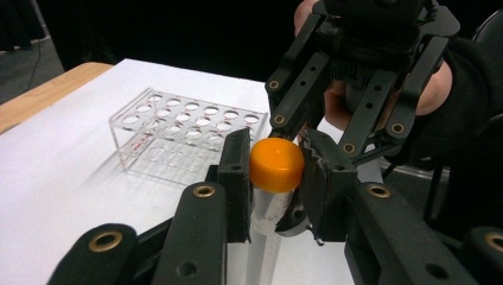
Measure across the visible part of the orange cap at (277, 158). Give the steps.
Actual size ≈ 2.2 cm
Edges: (277, 138), (277, 192)
Size in pixels = 192 − 138 = 54 px
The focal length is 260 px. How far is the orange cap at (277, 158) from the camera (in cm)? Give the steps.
Depth = focal length × actual size ÷ size in pixels = 260 × 2.2 ÷ 54 = 10.6 cm
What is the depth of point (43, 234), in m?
0.238
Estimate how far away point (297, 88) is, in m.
0.138
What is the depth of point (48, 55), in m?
1.940
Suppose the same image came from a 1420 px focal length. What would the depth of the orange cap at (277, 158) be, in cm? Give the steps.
Depth = focal length × actual size ÷ size in pixels = 1420 × 2.2 ÷ 54 = 57.9 cm
